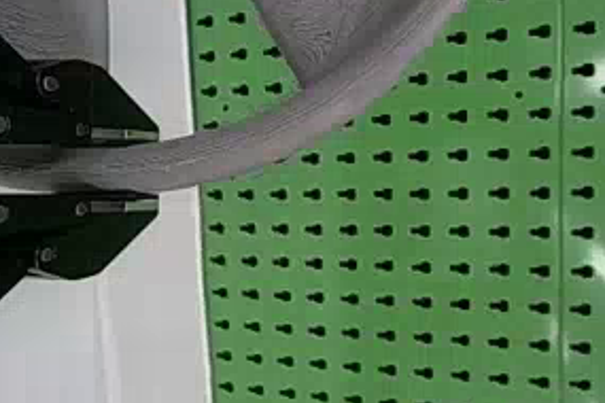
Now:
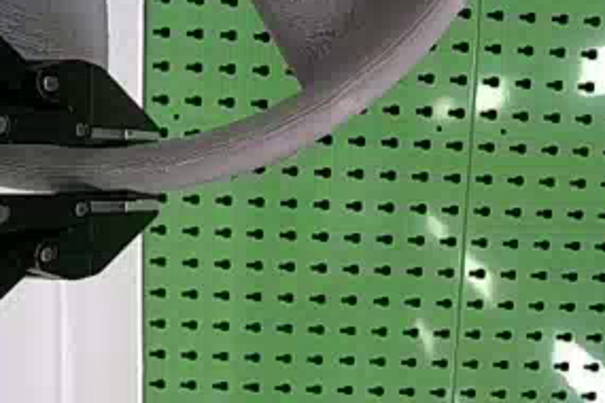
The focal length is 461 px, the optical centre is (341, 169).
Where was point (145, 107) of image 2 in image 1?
[193, 99]
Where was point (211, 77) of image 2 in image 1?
[256, 64]
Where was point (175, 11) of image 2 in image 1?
out of view
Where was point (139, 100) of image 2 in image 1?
[188, 95]
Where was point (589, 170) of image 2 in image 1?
out of view
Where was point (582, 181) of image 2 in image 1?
out of view
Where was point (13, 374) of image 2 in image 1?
[46, 374]
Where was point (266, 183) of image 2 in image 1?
[321, 173]
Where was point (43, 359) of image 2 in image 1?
[82, 359]
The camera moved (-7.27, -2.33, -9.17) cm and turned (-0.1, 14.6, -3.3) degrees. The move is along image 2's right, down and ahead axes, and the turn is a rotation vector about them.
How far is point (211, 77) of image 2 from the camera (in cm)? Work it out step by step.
Same point in image 1: (256, 64)
Lens distortion: small
Without the rotation = (256, 64) rotated by (0.1, -14.6, 3.3) degrees = (133, 46)
Shift in x = 133 − 211 = -78 px
Pixels from centre = 133 − 341 = -208 px
Depth = (focal length × move right − pixels from centre × move ahead) ÷ shift = (461 × (-7.27) − (-208) × (-9.17)) ÷ (-78) = (-3351.47 − 1907.36) ÷ (-78) = -5258.83 ÷ (-78) = 67.4 cm
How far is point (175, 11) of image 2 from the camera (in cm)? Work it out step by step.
Same point in image 1: out of view, so can't triangulate
Depth by eye ≈ 67.4 cm
